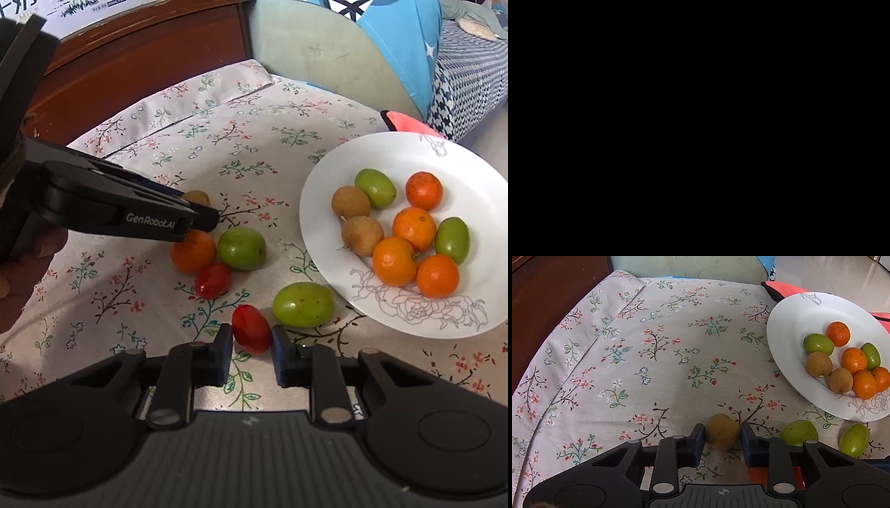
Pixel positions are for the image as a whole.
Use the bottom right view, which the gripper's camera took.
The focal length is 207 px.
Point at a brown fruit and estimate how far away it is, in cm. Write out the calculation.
Location: (723, 431)
Edges: (723, 413), (723, 450)
Apparent size = 450 - 413 = 37 px
True size ≈ 2.7 cm
Depth = focal length * true size / apparent size = 207 * 2.7 / 37 = 15.1 cm
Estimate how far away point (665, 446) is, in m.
0.094
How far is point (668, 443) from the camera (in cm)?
9.6
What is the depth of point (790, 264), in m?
1.249
